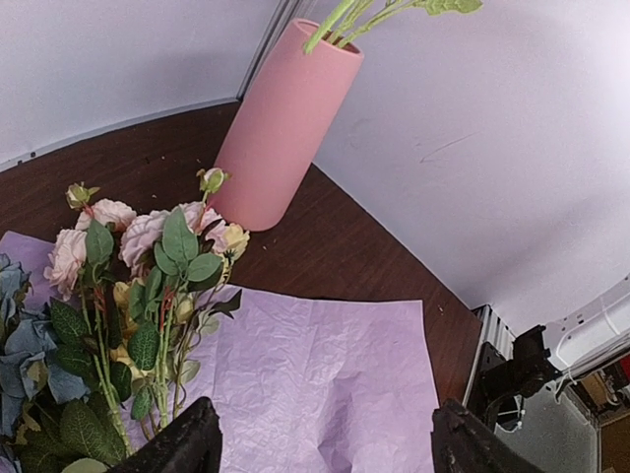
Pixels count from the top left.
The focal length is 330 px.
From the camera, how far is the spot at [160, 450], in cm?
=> 6.1 cm
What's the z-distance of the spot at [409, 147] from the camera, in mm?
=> 603 mm
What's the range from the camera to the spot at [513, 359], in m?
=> 0.442 m
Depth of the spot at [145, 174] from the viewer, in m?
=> 0.427 m
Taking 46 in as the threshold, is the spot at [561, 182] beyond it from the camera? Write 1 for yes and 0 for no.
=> 0
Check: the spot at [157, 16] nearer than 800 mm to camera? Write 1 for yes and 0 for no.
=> 1
